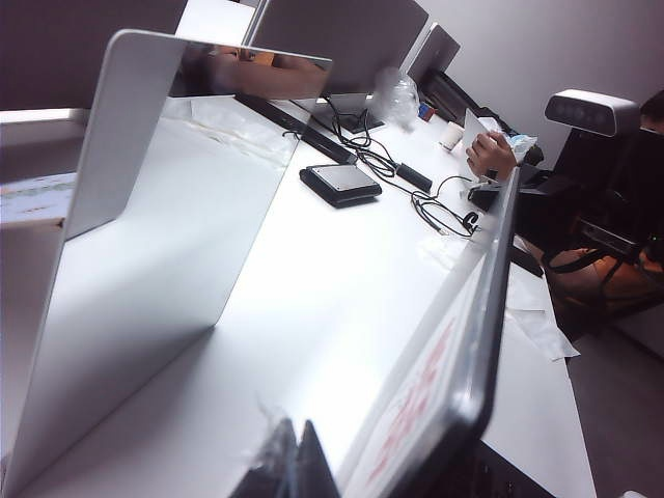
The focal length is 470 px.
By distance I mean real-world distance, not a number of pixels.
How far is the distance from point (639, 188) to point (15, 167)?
21.87 inches

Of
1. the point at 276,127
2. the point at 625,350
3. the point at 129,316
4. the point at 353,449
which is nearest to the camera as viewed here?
the point at 129,316

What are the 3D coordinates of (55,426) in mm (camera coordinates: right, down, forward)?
(-139, 86, 230)

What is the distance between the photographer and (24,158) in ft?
1.495

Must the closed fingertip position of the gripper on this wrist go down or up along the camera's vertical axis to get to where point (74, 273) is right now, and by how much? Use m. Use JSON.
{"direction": "up", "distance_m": 0.029}

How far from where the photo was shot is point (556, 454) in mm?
495

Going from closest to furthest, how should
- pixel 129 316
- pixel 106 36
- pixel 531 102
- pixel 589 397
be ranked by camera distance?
pixel 129 316 < pixel 106 36 < pixel 589 397 < pixel 531 102

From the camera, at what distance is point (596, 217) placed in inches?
14.91

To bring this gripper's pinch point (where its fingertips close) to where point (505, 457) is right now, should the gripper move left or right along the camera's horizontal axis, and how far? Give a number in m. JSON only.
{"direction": "right", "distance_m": 0.166}

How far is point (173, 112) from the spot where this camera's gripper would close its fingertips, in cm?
12.9

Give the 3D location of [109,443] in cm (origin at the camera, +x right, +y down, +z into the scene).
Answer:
(-13.5, 11.3, 27.6)

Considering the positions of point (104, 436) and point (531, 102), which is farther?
point (531, 102)

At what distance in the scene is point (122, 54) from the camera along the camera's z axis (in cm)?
13.5

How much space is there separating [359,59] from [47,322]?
106.0 centimetres

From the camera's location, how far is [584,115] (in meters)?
0.372

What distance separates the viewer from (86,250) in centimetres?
17.2

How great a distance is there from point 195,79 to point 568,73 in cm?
263.9

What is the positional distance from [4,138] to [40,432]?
370mm

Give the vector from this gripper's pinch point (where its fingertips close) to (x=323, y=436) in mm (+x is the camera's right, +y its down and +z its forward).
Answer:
(-4, 105, 266)

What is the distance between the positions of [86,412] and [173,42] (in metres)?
0.204

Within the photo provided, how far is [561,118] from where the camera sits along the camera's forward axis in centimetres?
39.0

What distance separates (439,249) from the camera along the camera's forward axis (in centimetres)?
81.5

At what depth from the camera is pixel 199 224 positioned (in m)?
0.250

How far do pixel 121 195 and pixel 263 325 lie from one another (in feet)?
0.896

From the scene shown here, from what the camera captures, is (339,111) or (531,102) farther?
(531,102)

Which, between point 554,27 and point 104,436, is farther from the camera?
point 554,27

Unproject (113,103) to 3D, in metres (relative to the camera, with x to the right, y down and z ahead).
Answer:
(-0.068, -0.044, 0.142)
